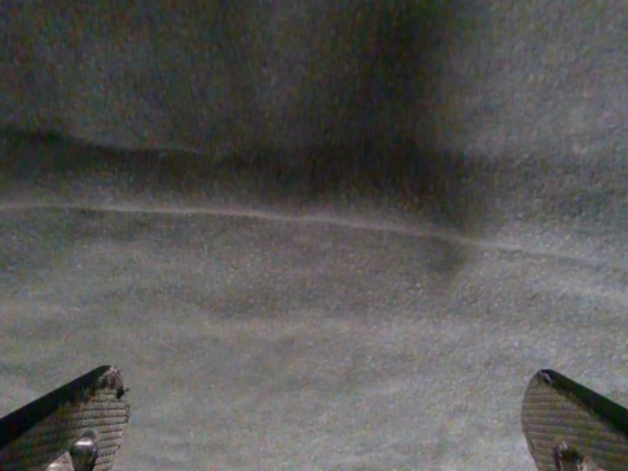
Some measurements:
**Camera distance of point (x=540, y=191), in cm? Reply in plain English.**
From the viewpoint of this photo, point (x=540, y=191) is 10.6 centimetres away.

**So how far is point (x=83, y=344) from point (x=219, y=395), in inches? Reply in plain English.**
The distance separating point (x=83, y=344) and point (x=219, y=395) is roughly 2.3 inches.

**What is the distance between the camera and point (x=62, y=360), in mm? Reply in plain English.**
Point (x=62, y=360) lies at roughly 175 millimetres from the camera.

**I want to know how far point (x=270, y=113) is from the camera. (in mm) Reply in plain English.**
From where the picture was taken, point (x=270, y=113) is about 112 millimetres away.

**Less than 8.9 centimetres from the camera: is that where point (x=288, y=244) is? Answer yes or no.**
no

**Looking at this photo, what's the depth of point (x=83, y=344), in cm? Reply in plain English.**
Along the camera's viewing axis, point (x=83, y=344) is 16.7 centimetres out.

